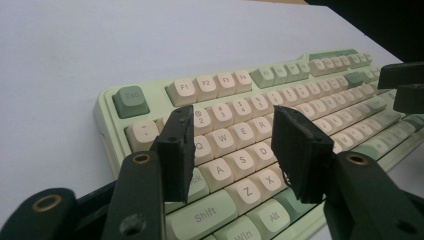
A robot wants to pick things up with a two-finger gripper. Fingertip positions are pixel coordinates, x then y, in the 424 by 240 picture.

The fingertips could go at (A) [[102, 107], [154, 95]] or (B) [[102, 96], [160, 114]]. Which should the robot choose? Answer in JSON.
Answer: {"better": "A", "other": "slips"}

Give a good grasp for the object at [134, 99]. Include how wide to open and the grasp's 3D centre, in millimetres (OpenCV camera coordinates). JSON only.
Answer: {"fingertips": [[100, 112], [157, 95]], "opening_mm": 39, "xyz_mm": [-54, -11, 143]}

